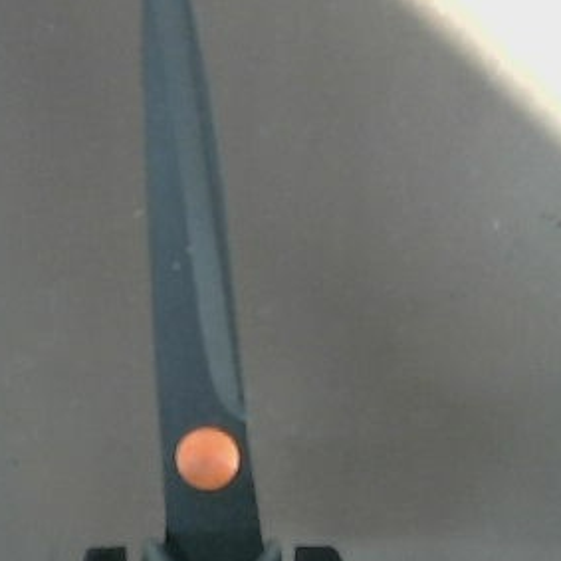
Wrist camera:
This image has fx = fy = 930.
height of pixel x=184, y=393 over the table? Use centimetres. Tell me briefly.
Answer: It's 4.0 cm up.
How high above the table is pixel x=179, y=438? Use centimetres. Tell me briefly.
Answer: Its height is 4.1 cm.
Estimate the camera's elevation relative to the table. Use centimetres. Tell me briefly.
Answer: The camera is at 18.3 cm.
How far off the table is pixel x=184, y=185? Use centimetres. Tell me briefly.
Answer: Its height is 3.6 cm.
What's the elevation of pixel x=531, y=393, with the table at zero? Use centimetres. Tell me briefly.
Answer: It's 0.0 cm up.
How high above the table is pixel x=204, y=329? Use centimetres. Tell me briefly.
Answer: Its height is 4.0 cm.
